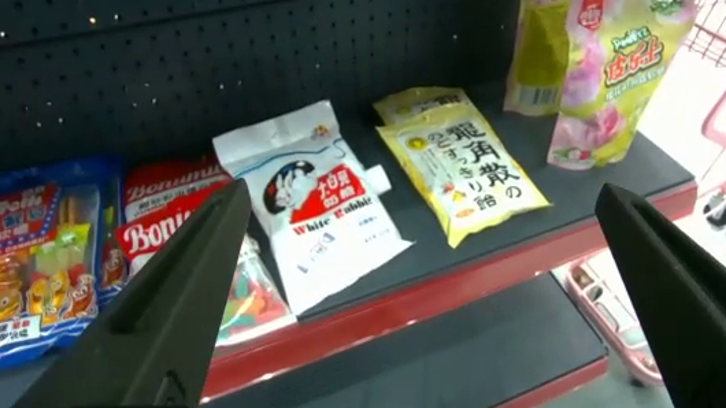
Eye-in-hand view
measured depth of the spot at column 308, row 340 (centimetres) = 42
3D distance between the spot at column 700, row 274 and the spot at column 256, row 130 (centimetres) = 46
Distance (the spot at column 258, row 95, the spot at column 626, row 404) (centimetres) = 84
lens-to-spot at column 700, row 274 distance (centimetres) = 9
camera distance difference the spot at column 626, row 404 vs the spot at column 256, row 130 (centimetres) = 29
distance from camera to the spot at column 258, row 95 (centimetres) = 56
